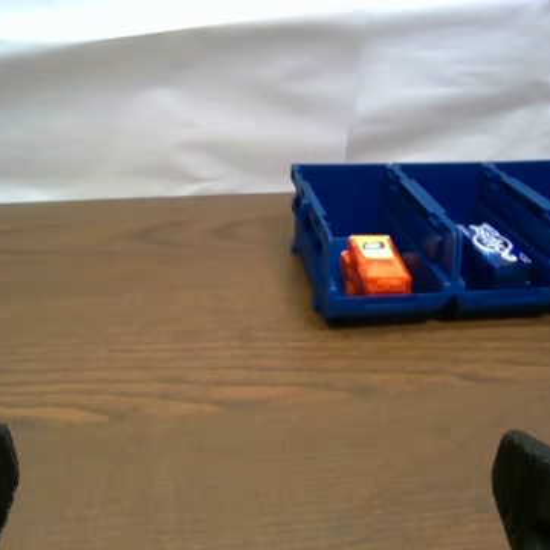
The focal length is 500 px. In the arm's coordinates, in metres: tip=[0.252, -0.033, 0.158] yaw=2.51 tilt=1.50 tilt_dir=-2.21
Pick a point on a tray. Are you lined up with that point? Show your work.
Tray: pixel (378, 306)
Going straight down, the gripper lands: below the picture
Offset right in the picture ~ 0.090 m
Offset up in the picture ~ 0.253 m
Picture right, in the arm's axes = (cos(yaw), sin(yaw)) = (cos(2.51), sin(2.51)) = (-0.807, 0.590)
Picture up, in the arm's axes = (-sin(yaw), cos(yaw)) = (-0.590, -0.807)
Move = offset right * picture right + offset up * picture up = 0.090 * (-0.807, 0.590) + 0.253 * (-0.590, -0.807) = (-0.222, -0.151) m
New position = tip + move = (0.252, -0.033) + (-0.222, -0.151) = (0.030, -0.184) m
Distance to move = sqrt((-0.222)**2 + (-0.151)**2) = 0.268 m
Lined up (within 0.02 m)? 0.268 >= 0.02, so no
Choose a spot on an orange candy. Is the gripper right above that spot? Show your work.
Orange candy: pixel (378, 263)
Going straight down, the gripper lands: below the picture
Offset right in the picture ~ 0.092 m
Offset up in the picture ~ 0.287 m
Picture right, in the arm's axes = (cos(yaw), sin(yaw)) = (cos(2.51), sin(2.51)) = (-0.807, 0.590)
Picture up, in the arm's axes = (-sin(yaw), cos(yaw)) = (-0.590, -0.807)
Move = offset right * picture right + offset up * picture up = 0.092 * (-0.807, 0.590) + 0.287 * (-0.590, -0.807) = (-0.244, -0.177) m
New position = tip + move = (0.252, -0.033) + (-0.244, -0.177) = (0.008, -0.210) m
Distance to move = sqrt((-0.244)**2 + (-0.177)**2) = 0.301 m
Lined up (within 0.02 m)? 0.301 >= 0.02, so no
